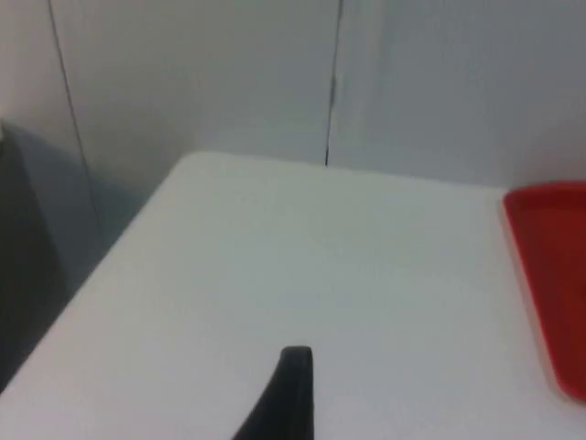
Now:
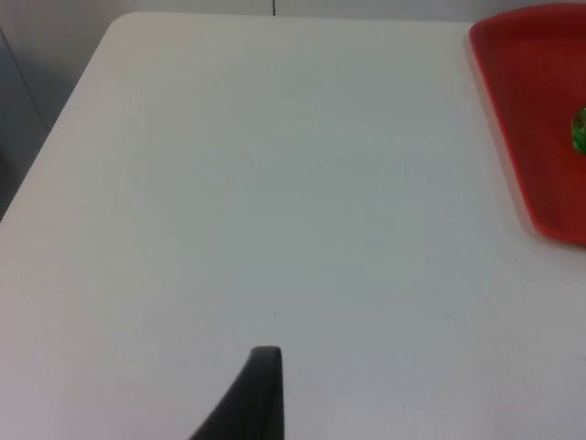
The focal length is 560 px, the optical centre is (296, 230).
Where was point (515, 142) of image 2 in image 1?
[543, 304]
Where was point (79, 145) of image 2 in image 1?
[140, 263]
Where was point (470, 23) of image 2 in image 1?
[502, 189]
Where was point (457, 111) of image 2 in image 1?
[489, 268]
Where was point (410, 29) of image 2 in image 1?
[447, 189]
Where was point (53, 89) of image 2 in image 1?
[117, 207]
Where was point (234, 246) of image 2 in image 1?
[271, 375]
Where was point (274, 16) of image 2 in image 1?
[327, 165]
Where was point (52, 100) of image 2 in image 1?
[114, 216]
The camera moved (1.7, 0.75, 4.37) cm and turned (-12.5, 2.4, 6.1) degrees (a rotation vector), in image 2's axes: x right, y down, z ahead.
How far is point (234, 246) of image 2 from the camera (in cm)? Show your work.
Same point in image 1: (271, 375)
Lens distortion: small
Without the rotation = (271, 375) rotated by (12.5, -2.4, -6.1) degrees = (257, 253)
Parallax in x = 257 - 234 = 23 px
Pixels from centre = 257 - 296 = -39 px
Depth = (focal length * move right - pixels from centre * move ahead) / parallax = (560 * 1.7 - (-39) * 4.37) / 23 = (952 - (-170.43)) / 23 = 1122.43 / 23 = 48.8 cm
